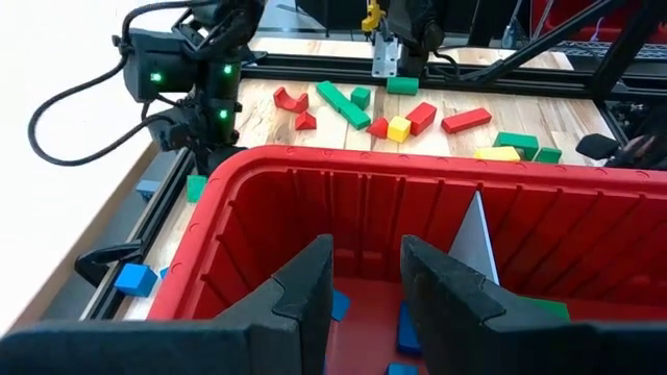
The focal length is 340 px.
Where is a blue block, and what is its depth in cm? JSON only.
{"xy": [136, 280], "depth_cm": 40.1}
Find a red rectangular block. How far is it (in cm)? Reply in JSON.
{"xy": [475, 118], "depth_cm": 60.9}
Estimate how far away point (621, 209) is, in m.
0.280
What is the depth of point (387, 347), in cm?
37.3
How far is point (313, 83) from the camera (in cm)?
71.2
